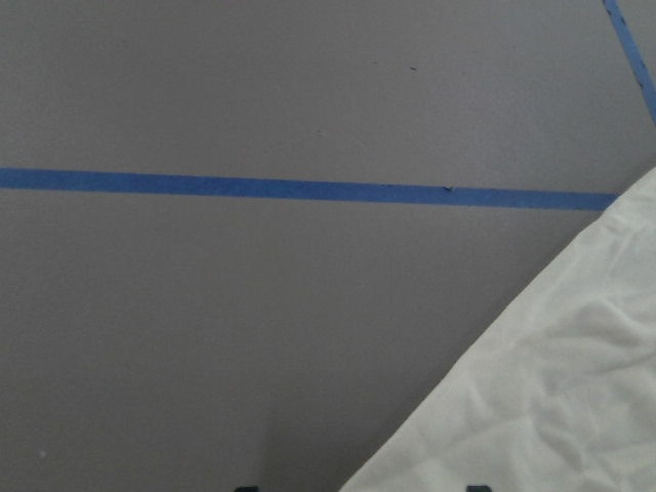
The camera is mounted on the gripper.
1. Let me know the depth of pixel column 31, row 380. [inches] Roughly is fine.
approx. 7 in
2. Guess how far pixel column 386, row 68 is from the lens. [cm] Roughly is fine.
approx. 26 cm
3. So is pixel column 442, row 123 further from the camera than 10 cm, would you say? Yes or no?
yes
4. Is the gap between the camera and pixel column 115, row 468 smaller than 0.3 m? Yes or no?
yes
